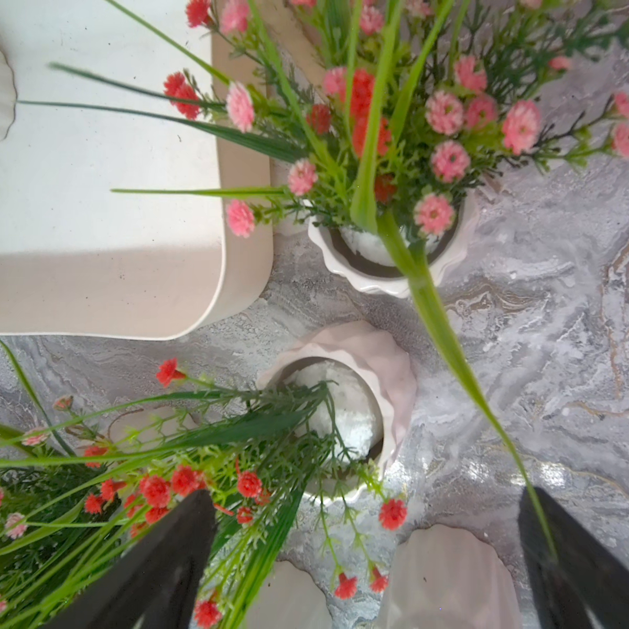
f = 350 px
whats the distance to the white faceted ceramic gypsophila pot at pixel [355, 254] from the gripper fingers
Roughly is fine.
approximately 13 centimetres
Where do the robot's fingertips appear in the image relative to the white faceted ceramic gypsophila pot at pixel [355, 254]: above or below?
below
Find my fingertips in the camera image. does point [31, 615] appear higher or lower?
lower
